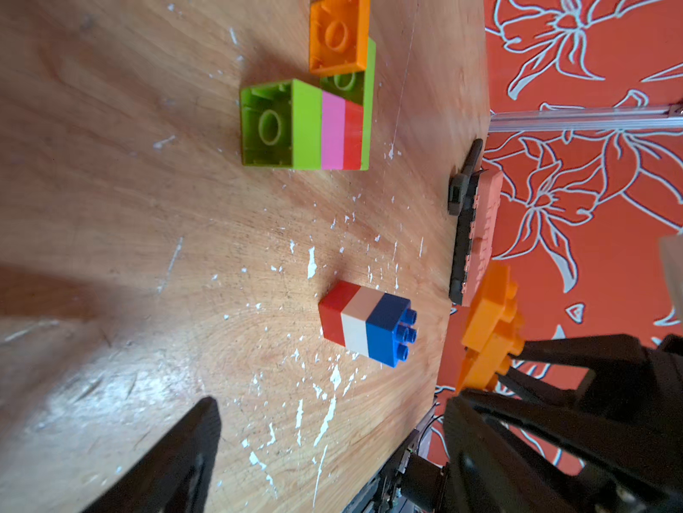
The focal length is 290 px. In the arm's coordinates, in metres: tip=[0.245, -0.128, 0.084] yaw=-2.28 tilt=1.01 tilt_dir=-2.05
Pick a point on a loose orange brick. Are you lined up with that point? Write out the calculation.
Loose orange brick: at (340, 38)
Where the gripper would land if it went straight down: (202, 343)
Offset right in the picture ≈ 0.081 m
Offset up in the picture ≈ 0.133 m
Picture right, in the arm's axes = (cos(yaw), sin(yaw)) = (cos(-2.28), sin(-2.28)) = (-0.651, -0.759)
Picture up, in the arm's axes = (-sin(yaw), cos(yaw)) = (0.759, -0.651)
Move = offset right * picture right + offset up * picture up = 0.081 * (-0.651, -0.759) + 0.133 * (0.759, -0.651) = (0.048, -0.148) m
New position = tip + move = (0.245, -0.128) + (0.048, -0.148) = (0.293, -0.276) m
Length of the move = sqrt(0.048^2 + (-0.148)^2) = 0.156 m
Lined up (within 0.02 m)? 0.156 >= 0.02, so no
